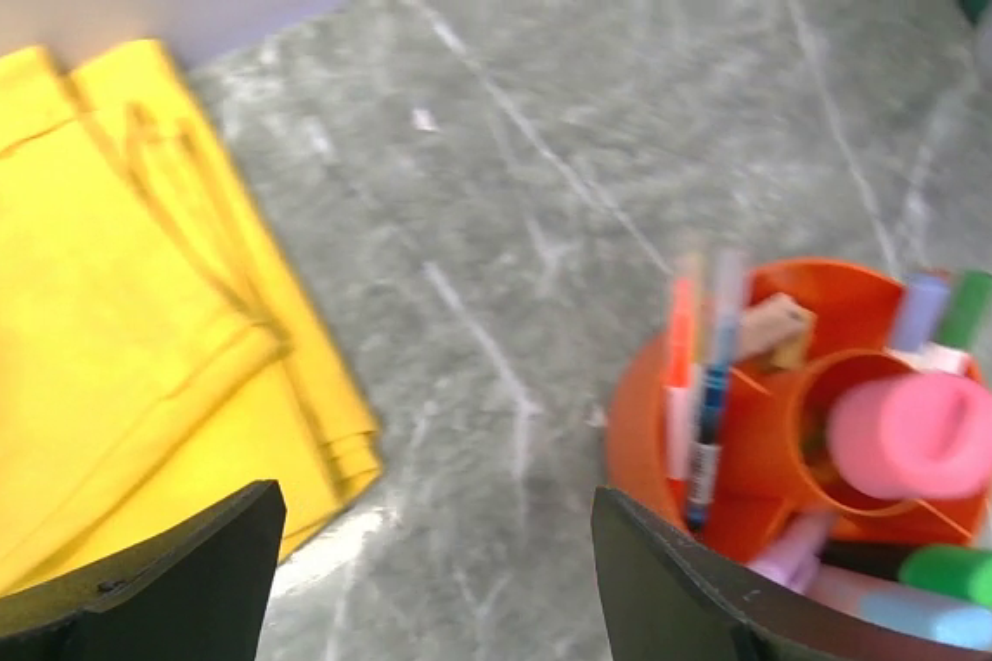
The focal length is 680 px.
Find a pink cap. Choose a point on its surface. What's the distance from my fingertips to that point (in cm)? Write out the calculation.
Where the fingertips would meet: pixel (436, 500), depth ≈ 14.9 cm
Pink cap: pixel (909, 436), depth ≈ 21.5 cm
Forward = object depth - fingertip depth = 21.5 - 14.9 = 6.6 cm
Right of the fingertips ≈ 14.9 cm
Down from the fingertips ≈ -1.2 cm
Distance = √(forward² + right² + down²) = √(6.6² + 14.9² + (-1.2)²) = 16.3 cm
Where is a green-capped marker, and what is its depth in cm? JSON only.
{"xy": [975, 575], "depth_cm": 23.5}
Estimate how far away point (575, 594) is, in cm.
35.2
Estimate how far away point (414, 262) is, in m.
0.38
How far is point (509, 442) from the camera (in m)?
0.36
